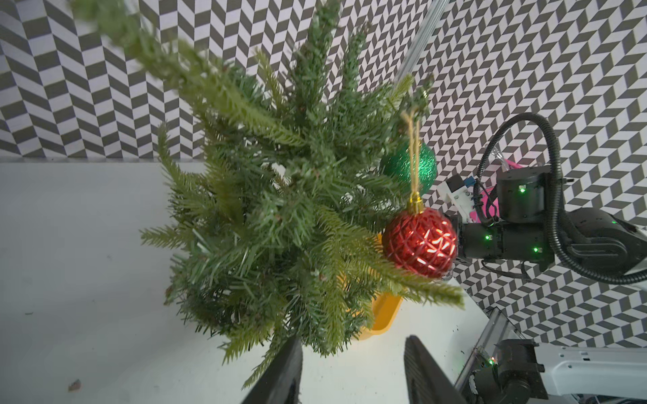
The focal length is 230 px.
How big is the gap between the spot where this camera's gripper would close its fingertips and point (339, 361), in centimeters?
36.8

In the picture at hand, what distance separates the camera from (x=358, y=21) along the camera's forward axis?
22.24 inches

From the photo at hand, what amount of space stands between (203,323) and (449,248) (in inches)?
7.78

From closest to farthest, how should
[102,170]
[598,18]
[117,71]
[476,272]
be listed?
[117,71]
[102,170]
[598,18]
[476,272]

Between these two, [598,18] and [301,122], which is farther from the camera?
[598,18]

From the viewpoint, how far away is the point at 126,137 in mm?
461

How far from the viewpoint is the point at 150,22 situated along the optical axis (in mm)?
369

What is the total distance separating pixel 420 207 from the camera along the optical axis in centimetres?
16.5

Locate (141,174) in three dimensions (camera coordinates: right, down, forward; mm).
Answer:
(-406, -76, 462)

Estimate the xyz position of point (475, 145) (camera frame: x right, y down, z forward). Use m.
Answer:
(0.408, -0.193, 0.679)

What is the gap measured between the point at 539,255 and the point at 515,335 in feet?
1.659

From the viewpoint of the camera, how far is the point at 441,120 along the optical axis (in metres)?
0.731

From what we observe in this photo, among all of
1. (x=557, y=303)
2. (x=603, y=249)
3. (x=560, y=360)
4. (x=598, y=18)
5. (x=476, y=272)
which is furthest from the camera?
(x=476, y=272)

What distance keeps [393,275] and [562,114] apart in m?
0.684

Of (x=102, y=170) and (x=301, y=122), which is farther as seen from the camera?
(x=102, y=170)

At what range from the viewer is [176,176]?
0.196m

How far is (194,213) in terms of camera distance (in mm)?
203

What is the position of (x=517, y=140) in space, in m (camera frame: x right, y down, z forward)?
(0.481, -0.187, 0.612)

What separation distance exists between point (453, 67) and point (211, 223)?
30.99 inches

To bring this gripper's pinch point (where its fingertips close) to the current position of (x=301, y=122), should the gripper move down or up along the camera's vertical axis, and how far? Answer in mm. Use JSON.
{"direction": "up", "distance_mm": 117}

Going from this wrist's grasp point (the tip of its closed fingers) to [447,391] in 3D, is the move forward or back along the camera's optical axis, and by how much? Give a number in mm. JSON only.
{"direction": "back", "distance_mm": 32}

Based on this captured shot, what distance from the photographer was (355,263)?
0.589 feet

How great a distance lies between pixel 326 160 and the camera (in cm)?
15.1

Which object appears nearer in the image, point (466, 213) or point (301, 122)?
point (301, 122)

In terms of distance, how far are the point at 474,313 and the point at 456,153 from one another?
18.04 inches

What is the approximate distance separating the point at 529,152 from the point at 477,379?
1.767 ft

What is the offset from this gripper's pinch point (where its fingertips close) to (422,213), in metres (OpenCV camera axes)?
(0.061, -0.051, 0.070)
